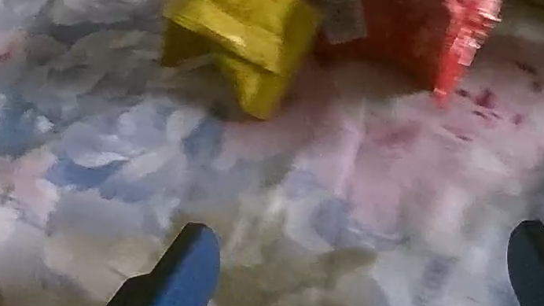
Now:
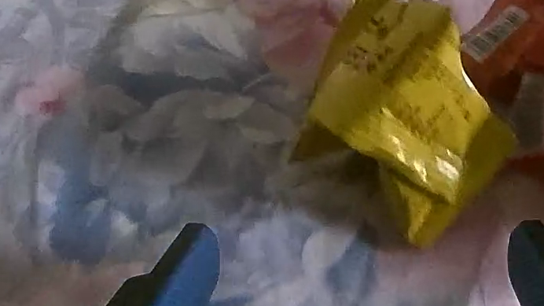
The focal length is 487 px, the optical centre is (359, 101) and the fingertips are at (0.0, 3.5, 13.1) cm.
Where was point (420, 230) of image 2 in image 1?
[254, 99]
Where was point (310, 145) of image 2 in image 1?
[174, 48]
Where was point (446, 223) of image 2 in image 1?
[276, 93]
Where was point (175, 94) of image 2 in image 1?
[90, 35]
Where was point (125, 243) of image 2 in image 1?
[43, 136]
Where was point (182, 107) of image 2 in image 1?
[94, 43]
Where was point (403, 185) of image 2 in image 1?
[230, 59]
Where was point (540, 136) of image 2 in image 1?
[355, 19]
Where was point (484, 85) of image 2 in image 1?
out of view
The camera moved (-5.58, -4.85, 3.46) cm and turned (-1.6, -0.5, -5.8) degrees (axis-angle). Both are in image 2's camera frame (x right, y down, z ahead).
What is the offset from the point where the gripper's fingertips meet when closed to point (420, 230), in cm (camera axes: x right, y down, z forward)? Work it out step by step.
Same point in image 1: (254, 99)
Lens distortion: small
Without the rotation = (254, 99) rotated by (1.6, 0.5, 5.8) degrees = (260, 75)
Parallax in x = 260 - 420 = -160 px
Pixels from centre = 260 - 359 = -99 px
Depth = (focal length × move right - pixels from centre × move ahead) / parallax = (487 × (-5.58) - (-99) × 3.46) / (-160) = (-2717.46 - (-342.54)) / (-160) = -2374.92 / (-160) = 14.8 cm
Right of the camera ≈ 1.9 cm
Down from the camera ≈ 4.1 cm
Offset = (right, down, depth) - fingertips = (1.9, 4.1, 14.8) - (0.0, 3.5, 13.1) = (1.9, 0.6, 1.7) cm
Between the fingers? no
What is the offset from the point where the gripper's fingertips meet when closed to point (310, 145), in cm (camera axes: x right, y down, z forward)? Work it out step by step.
Same point in image 1: (174, 48)
Lens distortion: small
Without the rotation = (174, 48) rotated by (1.6, 0.5, 5.8) degrees = (185, 16)
Parallax in y = 16 - 145 = -129 px
Pixels from centre = 16 - 101 = -85 px
Depth = (focal length × move down - pixels from centre × move ahead) / parallax = (487 × (-4.85) - (-85) × 3.46) / (-129) = (-2361.95 - (-294.1)) / (-129) = -2067.85 / (-129) = 16.0 cm
Right of the camera = (x - centre x) × depth / focal length = (310 - 359) × 16.0 / 487 = -1.6 cm
Down from the camera = (y - centre y) × depth / focal length = (145 - 101) × 16.0 / 487 = 1.4 cm
Offset = (right, down, depth) - fingertips = (-1.6, 1.4, 16.0) - (0.0, 3.5, 13.1) = (-1.6, -2.1, 2.9) cm
Between the fingers? no
